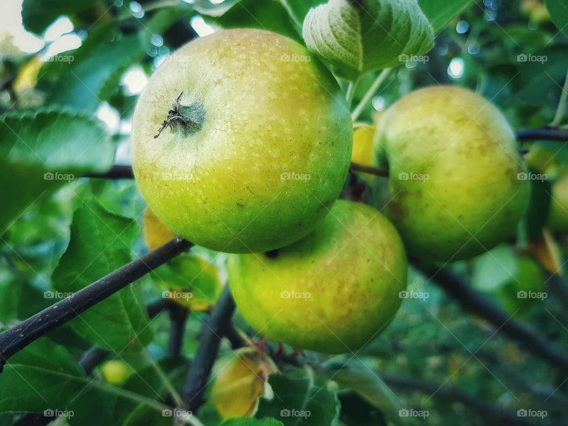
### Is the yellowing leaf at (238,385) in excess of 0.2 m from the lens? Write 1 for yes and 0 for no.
1

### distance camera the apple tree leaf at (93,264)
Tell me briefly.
The depth of the apple tree leaf at (93,264) is 0.235 m.

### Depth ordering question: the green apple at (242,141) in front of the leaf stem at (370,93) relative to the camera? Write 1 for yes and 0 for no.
1

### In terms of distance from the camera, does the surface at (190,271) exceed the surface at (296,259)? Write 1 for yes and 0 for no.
1

